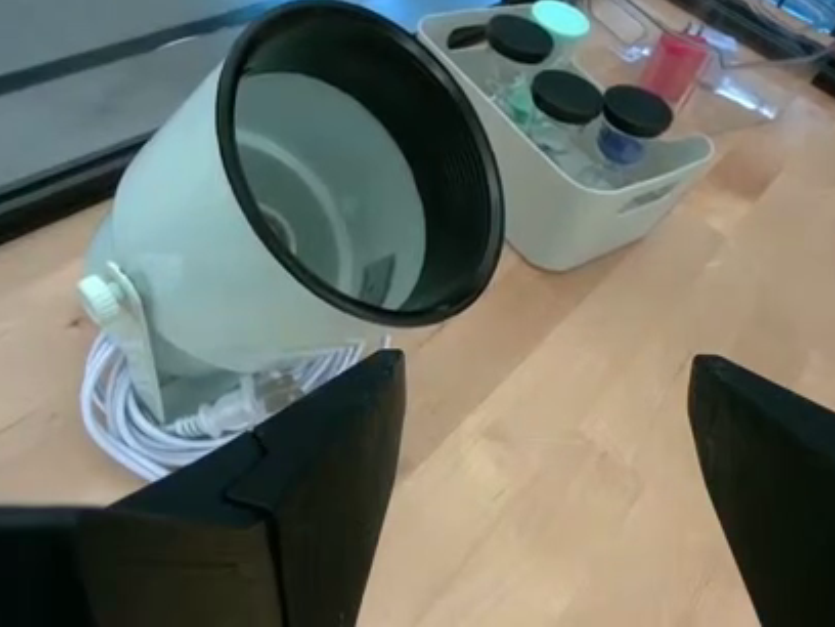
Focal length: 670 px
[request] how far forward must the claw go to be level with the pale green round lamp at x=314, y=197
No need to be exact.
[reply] 19 cm or so.
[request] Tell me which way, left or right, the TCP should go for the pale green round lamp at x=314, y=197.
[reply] The pale green round lamp at x=314, y=197? left.
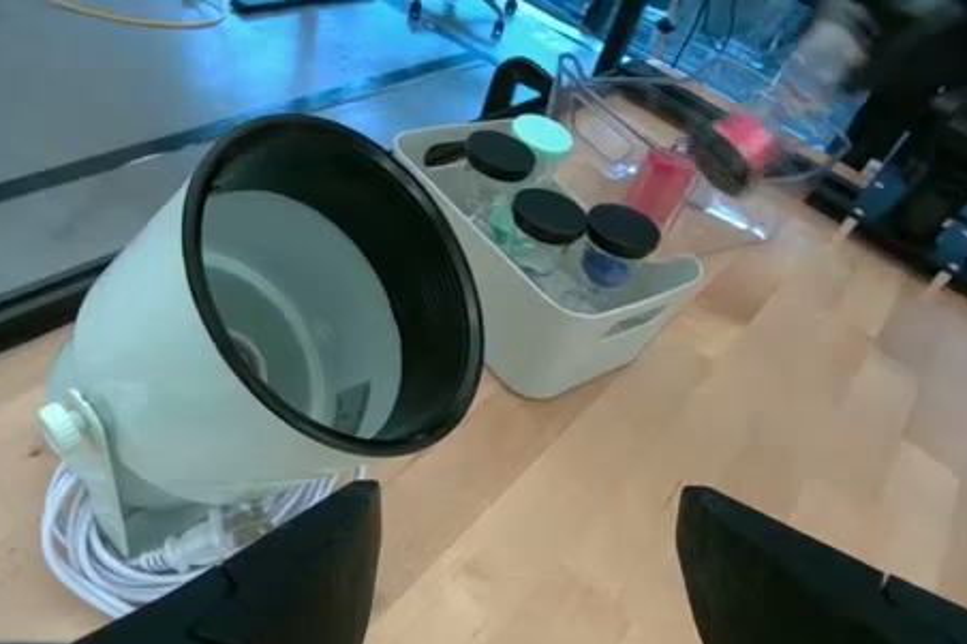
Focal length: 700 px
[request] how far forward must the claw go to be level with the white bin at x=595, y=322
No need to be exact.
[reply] 28 cm or so.
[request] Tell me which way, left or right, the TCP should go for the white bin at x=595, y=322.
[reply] The white bin at x=595, y=322? right.
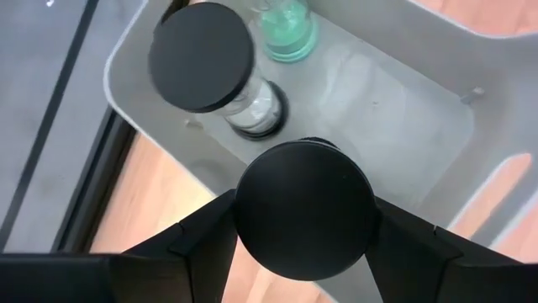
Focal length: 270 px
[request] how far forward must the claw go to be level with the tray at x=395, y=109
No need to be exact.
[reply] 9 cm or so.
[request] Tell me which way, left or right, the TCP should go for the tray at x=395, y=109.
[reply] The tray at x=395, y=109? right.
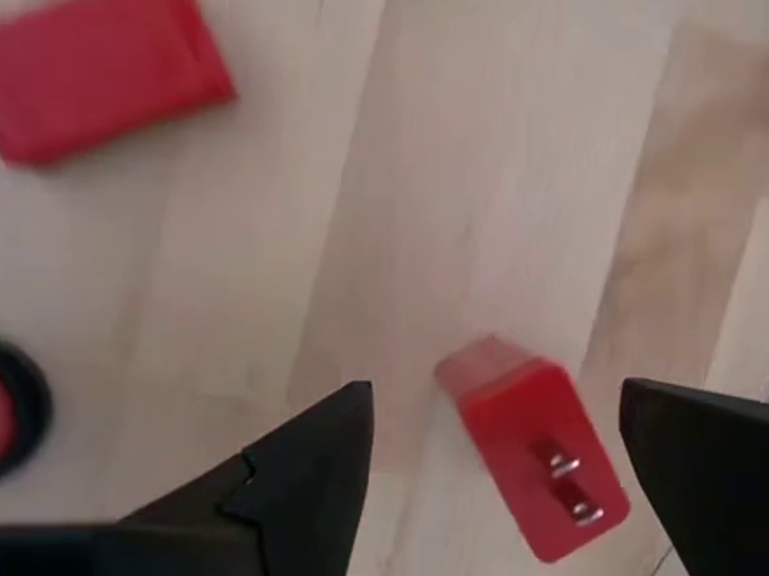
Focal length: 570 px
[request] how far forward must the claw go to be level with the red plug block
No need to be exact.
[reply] 2 cm or so.
